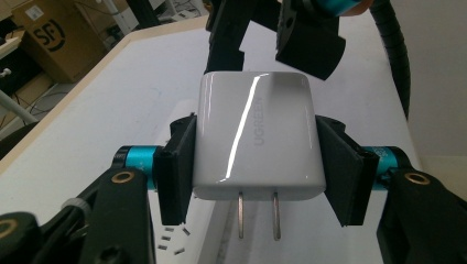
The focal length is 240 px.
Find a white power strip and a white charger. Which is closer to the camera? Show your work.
White power strip: at (188, 241), depth ≈ 16.5 cm
White charger: at (258, 163), depth ≈ 9.1 cm
Compare the depths: 9.1 < 16.5
Closer: white charger
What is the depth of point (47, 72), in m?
2.473
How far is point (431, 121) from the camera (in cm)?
76.1
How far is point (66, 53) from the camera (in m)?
2.408
